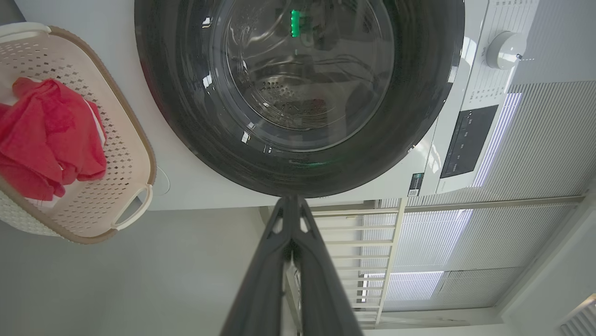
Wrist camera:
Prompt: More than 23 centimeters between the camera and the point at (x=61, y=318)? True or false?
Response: True.

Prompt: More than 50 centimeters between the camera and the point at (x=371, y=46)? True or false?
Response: False.

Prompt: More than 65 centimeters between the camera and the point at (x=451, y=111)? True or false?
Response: False.

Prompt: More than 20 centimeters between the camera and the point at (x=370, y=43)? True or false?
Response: True.

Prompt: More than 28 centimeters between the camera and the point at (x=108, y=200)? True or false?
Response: True.

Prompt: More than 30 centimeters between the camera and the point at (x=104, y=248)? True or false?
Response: True.

